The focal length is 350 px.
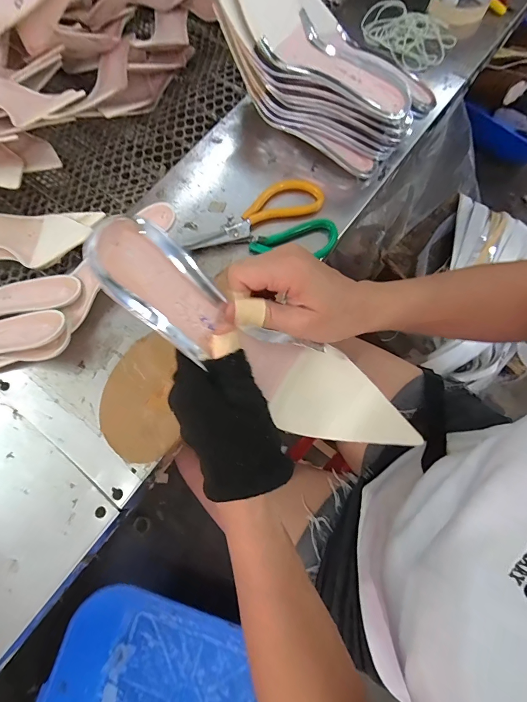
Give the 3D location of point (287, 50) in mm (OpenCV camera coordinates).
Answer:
(26, -342, 384)

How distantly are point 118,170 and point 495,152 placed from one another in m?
1.342

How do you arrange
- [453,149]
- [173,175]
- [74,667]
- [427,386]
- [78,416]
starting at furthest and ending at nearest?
[453,149]
[74,667]
[427,386]
[173,175]
[78,416]

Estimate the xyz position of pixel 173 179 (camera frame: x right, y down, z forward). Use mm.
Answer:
(-120, -226, 444)

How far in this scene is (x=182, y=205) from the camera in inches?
16.91

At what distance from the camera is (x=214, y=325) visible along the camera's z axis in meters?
0.241

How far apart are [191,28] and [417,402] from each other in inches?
27.40

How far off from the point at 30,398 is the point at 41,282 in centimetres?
13.2

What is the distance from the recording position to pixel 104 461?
1.164 feet

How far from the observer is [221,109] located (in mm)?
489

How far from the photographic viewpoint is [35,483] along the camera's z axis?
1.137 ft

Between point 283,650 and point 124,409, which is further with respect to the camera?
point 124,409

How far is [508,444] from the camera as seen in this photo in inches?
9.30

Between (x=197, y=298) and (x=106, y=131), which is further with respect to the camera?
(x=106, y=131)

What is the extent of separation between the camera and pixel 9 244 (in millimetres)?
419

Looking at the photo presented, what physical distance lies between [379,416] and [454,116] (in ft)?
3.584

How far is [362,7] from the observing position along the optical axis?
0.546 metres

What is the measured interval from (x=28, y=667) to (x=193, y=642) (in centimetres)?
43.4

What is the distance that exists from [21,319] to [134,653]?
97.4 cm

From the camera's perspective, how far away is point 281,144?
0.472m

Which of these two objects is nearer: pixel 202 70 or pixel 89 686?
pixel 202 70

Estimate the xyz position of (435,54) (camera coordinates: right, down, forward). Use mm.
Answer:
(246, -429, 502)

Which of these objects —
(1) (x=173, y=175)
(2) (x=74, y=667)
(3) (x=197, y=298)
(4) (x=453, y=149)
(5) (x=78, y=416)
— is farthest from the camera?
(4) (x=453, y=149)
